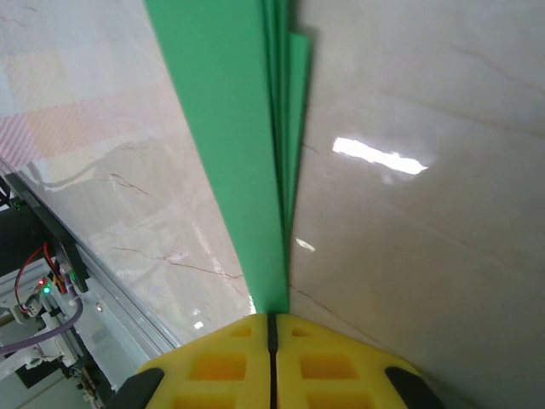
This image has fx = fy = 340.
The spot at x=230, y=334 is at a depth of 7.6 centimeters.
Looking at the spot at x=286, y=373 and the spot at x=56, y=90, the camera sits closer to the spot at x=286, y=373.
The distance from the camera to the spot at x=228, y=96 is 6.5 centimeters.
The spot at x=179, y=360 lies at roughly 6.5 centimeters from the camera.
Measured from the camera, the closer of the spot at x=314, y=334 and the spot at x=87, y=146 is the spot at x=314, y=334.
Taking depth into account, the spot at x=228, y=96 and the spot at x=314, y=334 are 5.5 centimeters apart.
